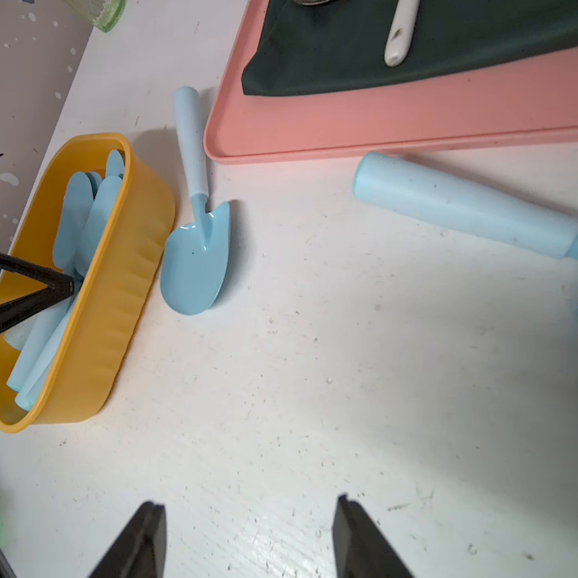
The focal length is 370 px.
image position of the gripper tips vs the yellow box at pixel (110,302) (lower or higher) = Lower
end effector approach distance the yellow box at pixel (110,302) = 20.3 cm
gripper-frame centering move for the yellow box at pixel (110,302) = Left: 11.1 cm, down: 4.0 cm
